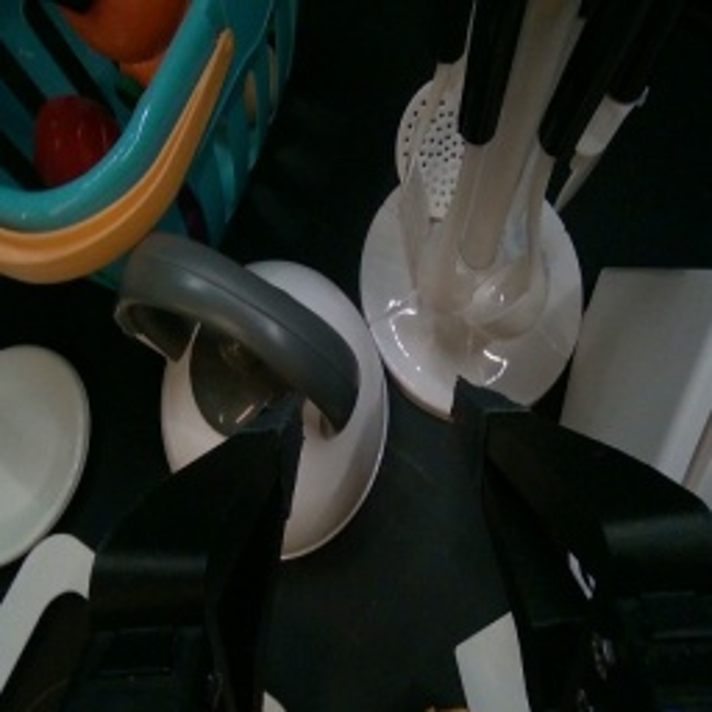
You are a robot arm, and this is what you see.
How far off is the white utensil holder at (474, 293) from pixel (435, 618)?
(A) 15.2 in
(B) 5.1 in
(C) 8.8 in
B
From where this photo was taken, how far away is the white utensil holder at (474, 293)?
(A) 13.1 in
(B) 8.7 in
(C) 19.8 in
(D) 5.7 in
B
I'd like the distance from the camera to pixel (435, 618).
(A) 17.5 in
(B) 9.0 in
B
